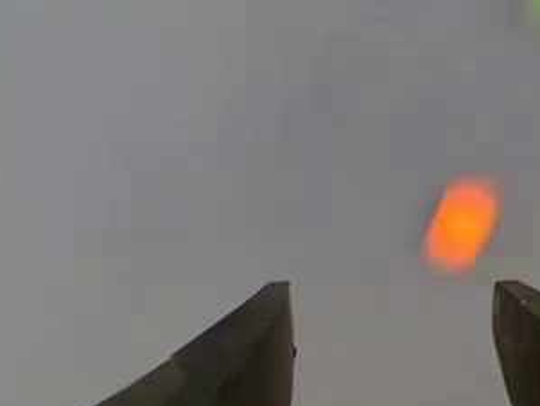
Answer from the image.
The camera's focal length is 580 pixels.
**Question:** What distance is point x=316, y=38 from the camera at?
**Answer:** About 12.8 cm.

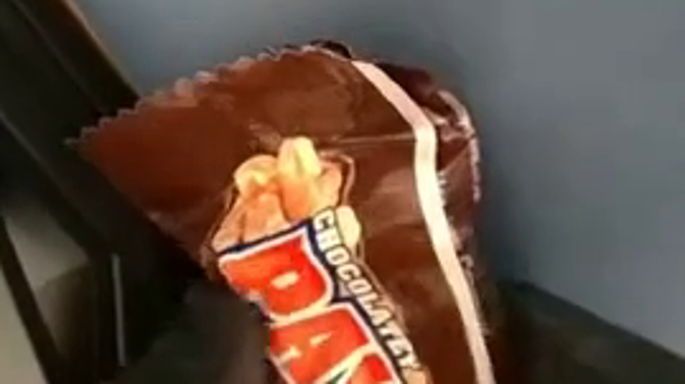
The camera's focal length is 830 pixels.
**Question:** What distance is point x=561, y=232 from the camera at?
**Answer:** About 9.9 cm.

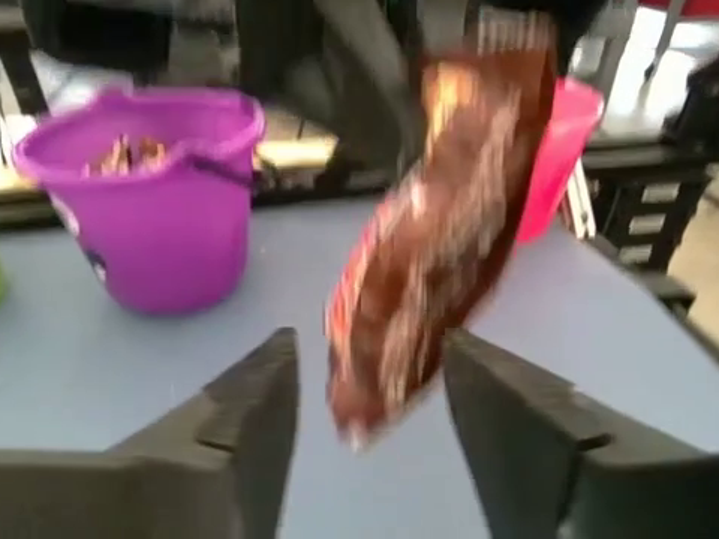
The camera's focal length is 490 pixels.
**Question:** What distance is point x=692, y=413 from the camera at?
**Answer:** About 30.2 cm.

